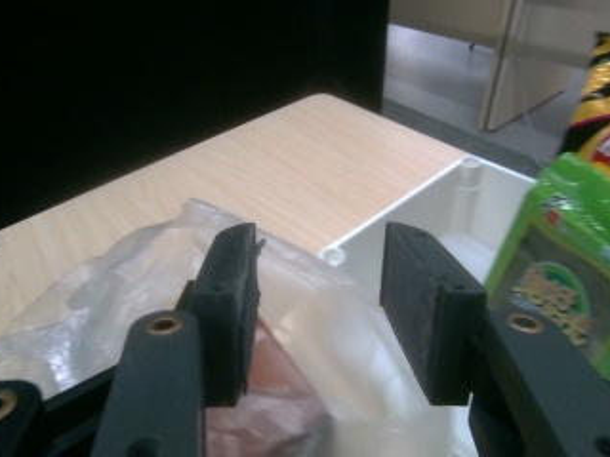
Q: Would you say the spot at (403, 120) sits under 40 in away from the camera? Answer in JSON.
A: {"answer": false}
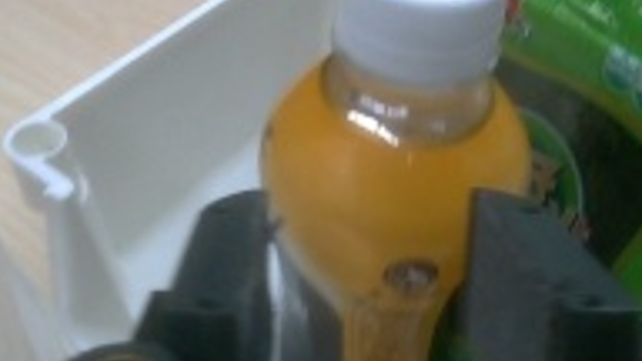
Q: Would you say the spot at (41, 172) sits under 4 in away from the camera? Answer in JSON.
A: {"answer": false}
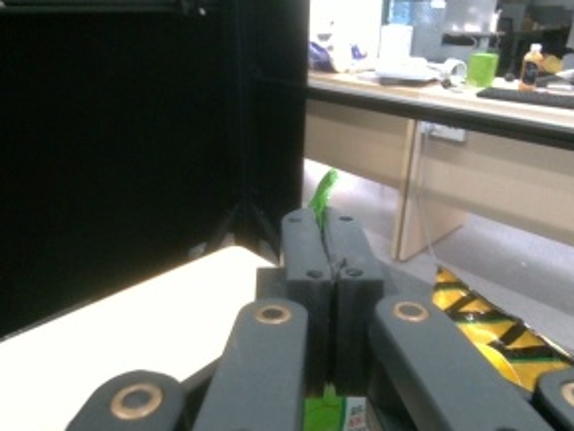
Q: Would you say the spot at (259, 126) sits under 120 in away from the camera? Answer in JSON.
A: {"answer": true}
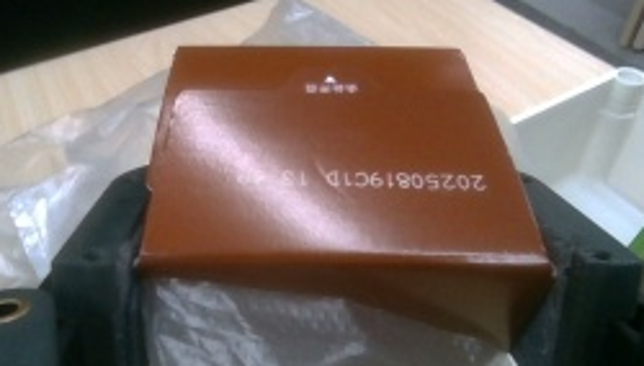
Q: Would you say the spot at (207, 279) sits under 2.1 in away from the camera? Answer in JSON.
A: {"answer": false}
